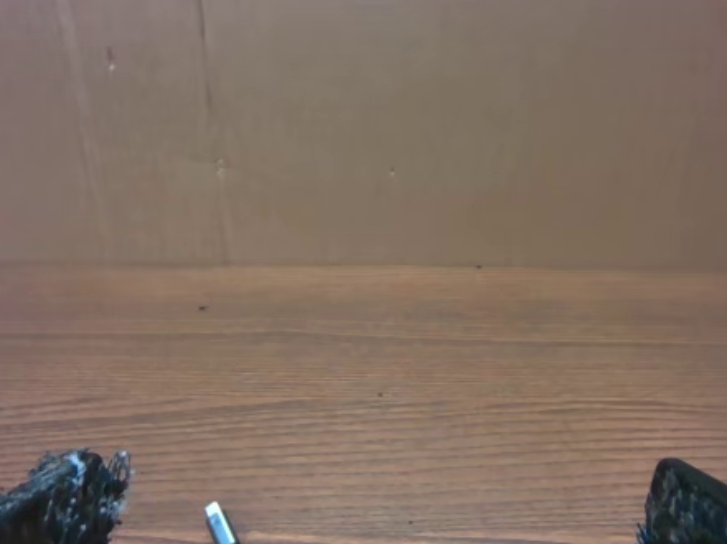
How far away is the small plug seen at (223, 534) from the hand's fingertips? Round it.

9 in.

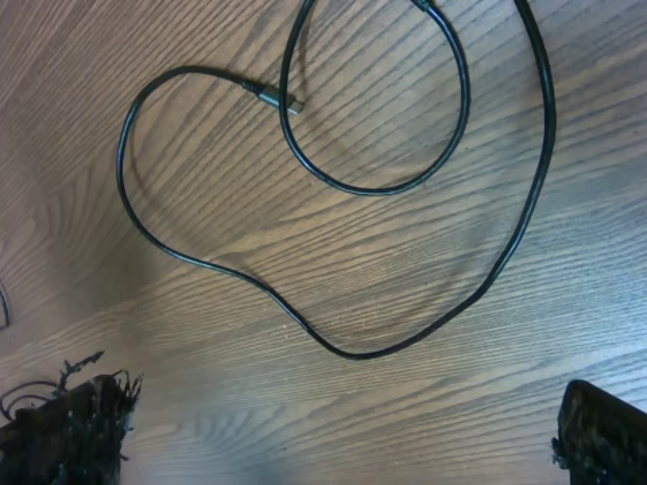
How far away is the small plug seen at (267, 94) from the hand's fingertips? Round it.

9 in.

